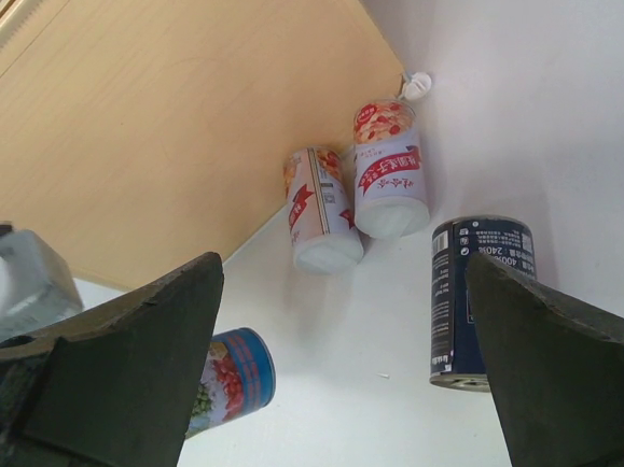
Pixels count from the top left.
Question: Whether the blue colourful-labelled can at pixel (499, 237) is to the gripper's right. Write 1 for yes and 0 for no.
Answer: 1

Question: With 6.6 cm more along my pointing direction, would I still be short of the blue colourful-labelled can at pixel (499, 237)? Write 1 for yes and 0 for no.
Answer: 1

